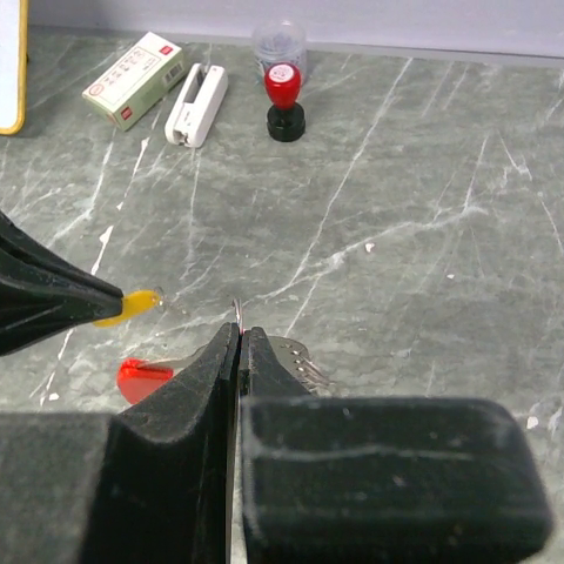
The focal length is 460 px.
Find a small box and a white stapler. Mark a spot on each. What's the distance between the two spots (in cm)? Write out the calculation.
Small box: pixel (154, 65), depth ≈ 51.4 cm
White stapler: pixel (203, 88), depth ≈ 50.2 cm
Offset across the image ≈ 6.5 cm
Depth offset = 51.4 − 50.2 = 1.2 cm
Total distance = √(offset across the image² + depth offset²) = √(6.5² + 1.2²) = 6.6 cm
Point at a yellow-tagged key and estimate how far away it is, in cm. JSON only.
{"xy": [141, 300], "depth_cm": 30.2}
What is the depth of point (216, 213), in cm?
46.8
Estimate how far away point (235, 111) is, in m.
0.521
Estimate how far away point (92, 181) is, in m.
0.503
